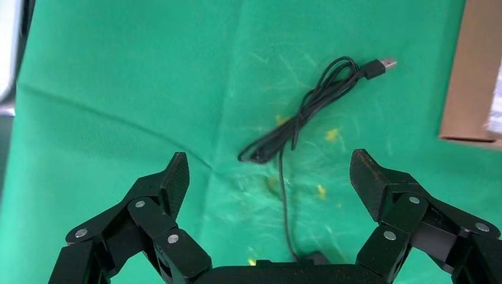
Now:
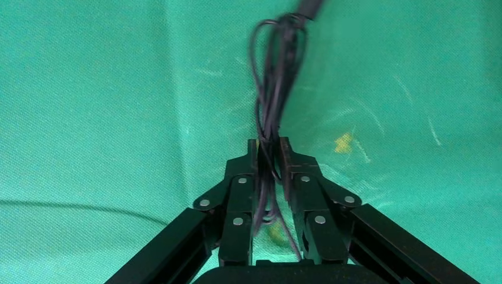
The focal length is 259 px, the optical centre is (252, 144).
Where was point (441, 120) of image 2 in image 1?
[395, 138]
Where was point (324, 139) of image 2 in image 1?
[321, 128]
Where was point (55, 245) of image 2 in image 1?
[108, 150]
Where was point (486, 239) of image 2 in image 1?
hidden
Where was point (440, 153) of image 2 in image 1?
[389, 160]
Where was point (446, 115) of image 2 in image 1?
[399, 135]
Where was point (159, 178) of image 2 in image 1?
[202, 122]
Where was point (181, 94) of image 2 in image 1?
[235, 67]
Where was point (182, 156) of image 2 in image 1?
[223, 111]
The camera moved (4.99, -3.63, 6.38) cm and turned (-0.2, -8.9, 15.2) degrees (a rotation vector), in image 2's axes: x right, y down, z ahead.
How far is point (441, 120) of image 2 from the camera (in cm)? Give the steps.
Match in image 1: (395, 138)
Lens distortion: small
Without the rotation = (395, 138) rotated by (0.2, 8.9, -15.2) degrees = (445, 89)
Parallax in y = 89 − 120 = -31 px
Pixels from centre = 89 − 144 = -55 px
Depth = (focal length × move down − pixels from centre × move ahead) / parallax = (259 × (-3.63) − (-55) × 6.38) / (-31) = (-940.17 − (-350.9)) / (-31) = -589.27 / (-31) = 19.0 cm
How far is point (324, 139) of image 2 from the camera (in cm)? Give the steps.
Match in image 1: (321, 128)
Lens distortion: small
Without the rotation = (321, 128) rotated by (0.2, 8.9, -15.2) degrees = (359, 102)
Parallax in y = 102 − 139 = -37 px
Pixels from centre = 102 − 144 = -42 px
Depth = (focal length × move down − pixels from centre × move ahead) / parallax = (259 × (-3.63) − (-42) × 6.38) / (-37) = (-940.17 − (-267.96)) / (-37) = -672.21 / (-37) = 18.2 cm
